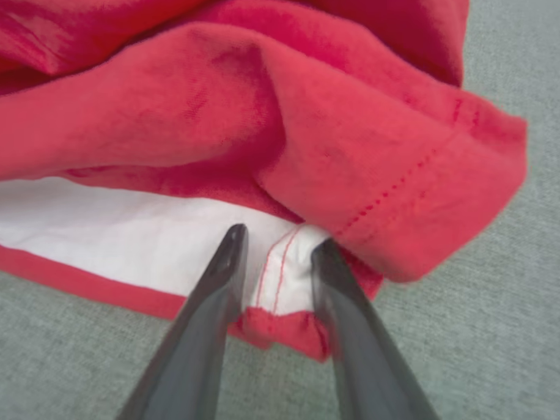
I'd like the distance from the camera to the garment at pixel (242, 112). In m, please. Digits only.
0.081

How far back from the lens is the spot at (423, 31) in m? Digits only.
0.102

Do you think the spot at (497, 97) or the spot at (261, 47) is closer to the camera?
spot at (261, 47)

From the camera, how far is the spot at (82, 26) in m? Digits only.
0.103

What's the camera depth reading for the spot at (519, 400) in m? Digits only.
0.092

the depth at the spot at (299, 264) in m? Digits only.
0.089

